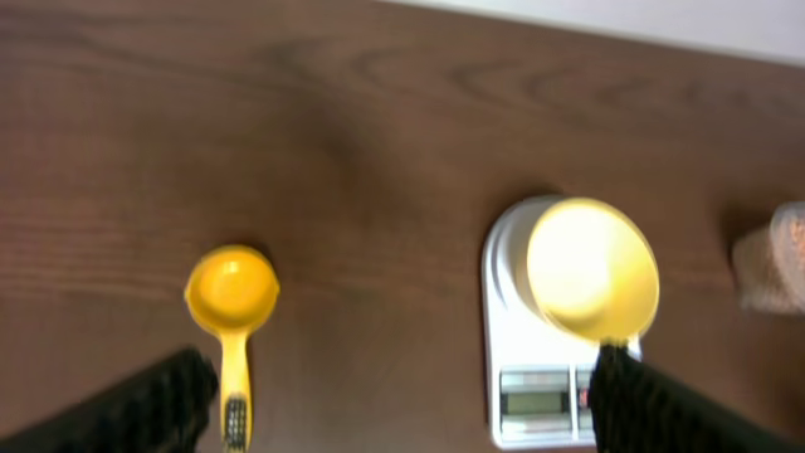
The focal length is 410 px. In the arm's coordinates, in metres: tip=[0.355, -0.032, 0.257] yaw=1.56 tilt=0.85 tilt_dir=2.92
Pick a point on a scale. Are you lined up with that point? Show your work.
Scale: pixel (535, 397)
Spot straight below the gripper: (329, 379)
Error right in the picture ≈ 0.173 m
Error up in the picture ≈ -0.012 m
Picture right, in the arm's axes = (cos(yaw), sin(yaw)) = (cos(1.56), sin(1.56)) = (0.011, 1.000)
Picture up, in the arm's axes = (-sin(yaw), cos(yaw)) = (-1.000, 0.011)
Move = error right × picture right + error up × picture up = 0.173 × (0.011, 1.000) + (-0.012) × (-1.000, 0.011) = (0.014, 0.173) m
Goal = tip + move = (0.355, -0.032) + (0.014, 0.173) = (0.369, 0.141) m
Length of the move = √(0.014² + 0.173²) = 0.174 m
Lined up (within 0.02 m)? 0.174 ≥ 0.02, so no
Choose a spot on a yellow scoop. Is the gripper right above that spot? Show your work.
Yellow scoop: pixel (232, 296)
Spot straight below the gripper: (329, 379)
Error right in the picture ≈ -0.084 m
Error up in the picture ≈ 0.062 m
Picture right, in the arm's axes = (cos(yaw), sin(yaw)) = (cos(1.56), sin(1.56)) = (0.011, 1.000)
Picture up, in the arm's axes = (-sin(yaw), cos(yaw)) = (-1.000, 0.011)
Move = error right × picture right + error up × picture up = -0.084 × (0.011, 1.000) + 0.062 × (-1.000, 0.011) = (-0.063, -0.083) m
Goal = tip + move = (0.355, -0.032) + (-0.063, -0.083) = (0.292, -0.115) m
Length of the move = √((-0.063)² + (-0.083)²) = 0.104 m
Lined up (within 0.02 m)? 0.104 ≥ 0.02, so no
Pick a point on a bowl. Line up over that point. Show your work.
Bowl: pixel (591, 267)
Spot straight below the gripper: (329, 379)
Error right in the picture ≈ 0.228 m
Error up in the picture ≈ 0.099 m
Picture right, in the arm's axes = (cos(yaw), sin(yaw)) = (cos(1.56), sin(1.56)) = (0.011, 1.000)
Picture up, in the arm's axes = (-sin(yaw), cos(yaw)) = (-1.000, 0.011)
Move = error right × picture right + error up × picture up = 0.228 × (0.011, 1.000) + 0.099 × (-1.000, 0.011) = (-0.096, 0.229) m
Goal = tip + move = (0.355, -0.032) + (-0.096, 0.229) = (0.259, 0.197) m
Length of the move = √((-0.096)² + 0.229²) = 0.248 m
Lined up to begin with (within 0.02 m)? 0.248 ≥ 0.02, so no
